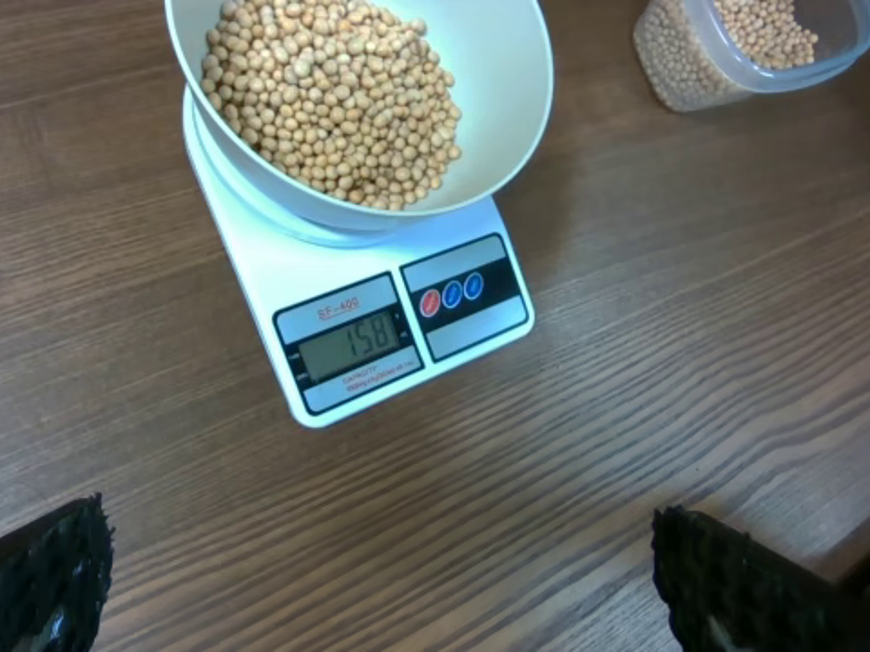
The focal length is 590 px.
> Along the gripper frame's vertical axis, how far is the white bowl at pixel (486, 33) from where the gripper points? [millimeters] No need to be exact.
up: 76 millimetres
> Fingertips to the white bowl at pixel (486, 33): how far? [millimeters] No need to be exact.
276 millimetres
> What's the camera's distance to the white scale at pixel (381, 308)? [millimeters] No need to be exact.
309 millimetres
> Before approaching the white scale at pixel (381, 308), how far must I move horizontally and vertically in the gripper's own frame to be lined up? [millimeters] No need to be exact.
left: 7 millimetres, down: 55 millimetres
